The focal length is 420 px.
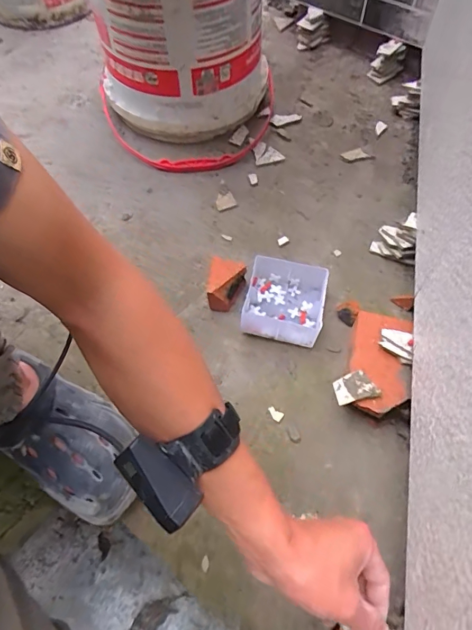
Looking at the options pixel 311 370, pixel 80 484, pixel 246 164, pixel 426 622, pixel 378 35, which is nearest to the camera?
pixel 426 622

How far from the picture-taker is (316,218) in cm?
71.8

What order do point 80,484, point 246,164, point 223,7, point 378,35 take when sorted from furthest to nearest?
point 378,35 → point 246,164 → point 223,7 → point 80,484

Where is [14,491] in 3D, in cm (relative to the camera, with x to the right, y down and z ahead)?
(-40.9, 32.5, 77.8)

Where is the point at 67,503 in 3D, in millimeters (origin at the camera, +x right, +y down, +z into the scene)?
(-185, 207, 464)

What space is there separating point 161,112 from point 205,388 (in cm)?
61.5

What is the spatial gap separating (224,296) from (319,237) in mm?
205

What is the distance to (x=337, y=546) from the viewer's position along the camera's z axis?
0.347m

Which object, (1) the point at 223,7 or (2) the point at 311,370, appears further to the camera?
(1) the point at 223,7

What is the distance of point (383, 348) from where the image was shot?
0.540 metres

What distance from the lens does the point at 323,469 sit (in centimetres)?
51.5

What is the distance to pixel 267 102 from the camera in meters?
0.871

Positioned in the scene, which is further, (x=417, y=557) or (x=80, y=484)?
(x=80, y=484)

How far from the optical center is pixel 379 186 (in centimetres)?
75.0

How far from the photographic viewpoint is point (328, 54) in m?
0.982

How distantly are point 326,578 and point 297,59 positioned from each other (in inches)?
40.88

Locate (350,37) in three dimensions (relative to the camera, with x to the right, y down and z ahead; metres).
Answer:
(0.258, -0.626, 0.951)

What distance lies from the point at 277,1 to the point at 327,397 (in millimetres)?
1066

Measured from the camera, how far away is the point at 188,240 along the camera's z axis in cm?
69.9

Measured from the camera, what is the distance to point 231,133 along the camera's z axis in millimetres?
824

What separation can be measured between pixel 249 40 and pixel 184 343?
25.06 inches

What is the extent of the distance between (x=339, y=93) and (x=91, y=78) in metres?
0.548

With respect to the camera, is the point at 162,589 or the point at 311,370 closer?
the point at 311,370
